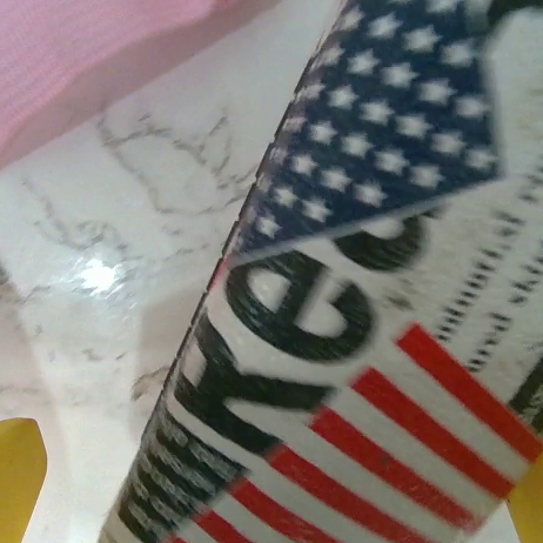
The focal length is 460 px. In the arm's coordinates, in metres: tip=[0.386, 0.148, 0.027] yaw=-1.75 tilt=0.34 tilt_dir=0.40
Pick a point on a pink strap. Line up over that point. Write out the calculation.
Pink strap: at (46, 89)
Going straight down, the gripper lands at: (271, 446)
Error right in the image ≈ -0.054 m
Error up in the image ≈ 0.074 m
Image right, in the arm's axes = (cos(yaw), sin(yaw)) = (cos(-1.75), sin(-1.75)) = (-0.178, -0.984)
Image up, in the arm's axes = (-sin(yaw), cos(yaw)) = (0.984, -0.178)
Move = error right * image right + error up * image up = -0.054 * (-0.178, -0.984) + 0.074 * (0.984, -0.178) = (0.082, 0.040) m
Target = tip + move = (0.386, 0.148) + (0.082, 0.040) = (0.468, 0.188) m
Distance to move = sqrt(0.082^2 + 0.040^2) = 0.091 m
Already lined up (within 0.02 m)? 0.091 >= 0.02, so no
